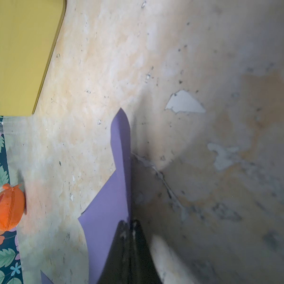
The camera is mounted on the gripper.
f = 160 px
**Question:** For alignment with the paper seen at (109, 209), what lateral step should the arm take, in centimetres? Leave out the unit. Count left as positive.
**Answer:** 1.3

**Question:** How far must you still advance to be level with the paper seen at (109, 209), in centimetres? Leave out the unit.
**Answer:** 2.8

